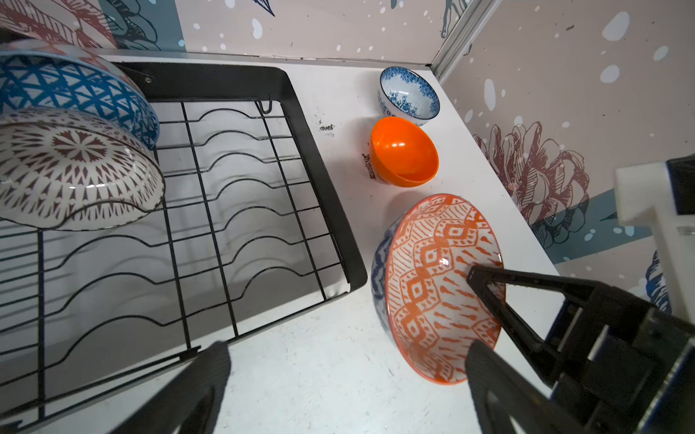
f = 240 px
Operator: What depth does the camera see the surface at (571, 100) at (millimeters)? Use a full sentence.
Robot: From the lens, the surface at (571, 100) is about 437 mm away.
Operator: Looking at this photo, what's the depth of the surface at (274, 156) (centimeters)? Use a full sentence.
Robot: The surface at (274, 156) is at a depth of 32.1 cm.
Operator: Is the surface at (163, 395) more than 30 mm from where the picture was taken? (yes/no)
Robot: Yes
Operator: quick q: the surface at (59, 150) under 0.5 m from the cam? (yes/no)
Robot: Yes
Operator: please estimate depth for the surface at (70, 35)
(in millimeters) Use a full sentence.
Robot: The camera is separated from the surface at (70, 35) by 332 mm.
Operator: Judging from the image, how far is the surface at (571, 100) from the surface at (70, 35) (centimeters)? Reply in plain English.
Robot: Straight-line distance, the surface at (571, 100) to the surface at (70, 35): 78.8 cm.
